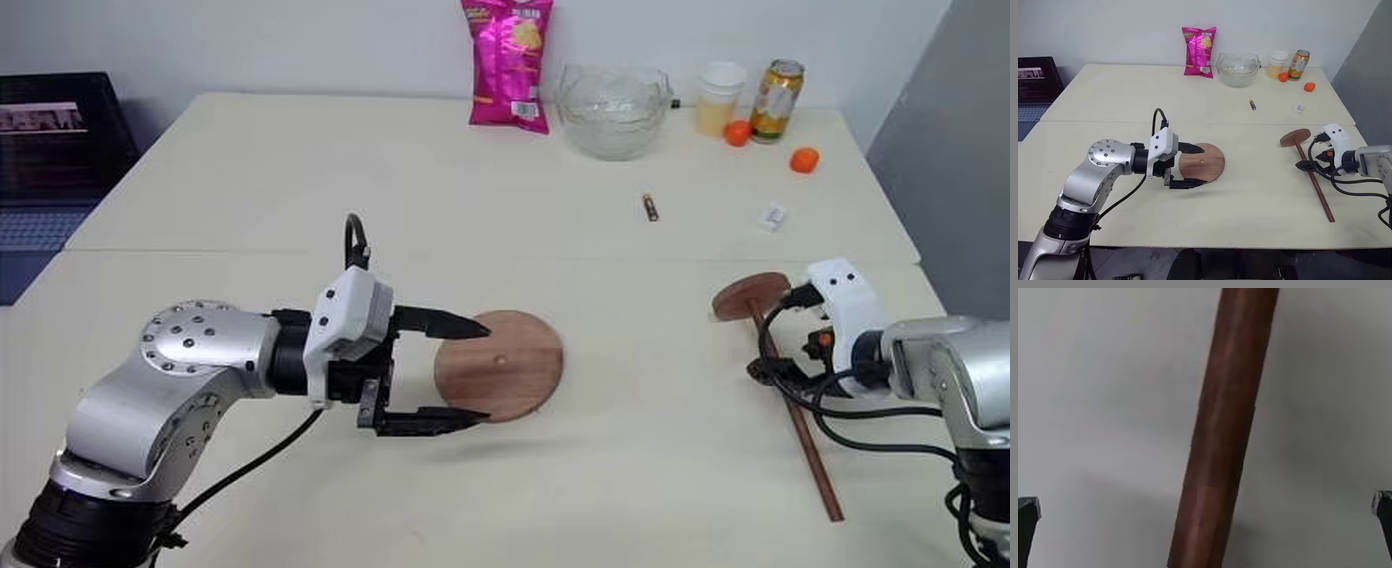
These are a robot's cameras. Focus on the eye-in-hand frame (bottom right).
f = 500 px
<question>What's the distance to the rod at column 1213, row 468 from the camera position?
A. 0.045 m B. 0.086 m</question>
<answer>B.</answer>
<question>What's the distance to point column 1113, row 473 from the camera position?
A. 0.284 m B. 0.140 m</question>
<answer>B.</answer>
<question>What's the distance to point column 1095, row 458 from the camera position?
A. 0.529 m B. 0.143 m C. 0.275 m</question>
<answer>B.</answer>
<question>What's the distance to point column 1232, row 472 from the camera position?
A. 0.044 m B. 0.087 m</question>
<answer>B.</answer>
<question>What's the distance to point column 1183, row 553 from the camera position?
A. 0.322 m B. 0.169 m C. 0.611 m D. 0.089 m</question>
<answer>D.</answer>
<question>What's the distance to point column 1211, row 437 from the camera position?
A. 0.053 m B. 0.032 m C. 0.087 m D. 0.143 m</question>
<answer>C.</answer>
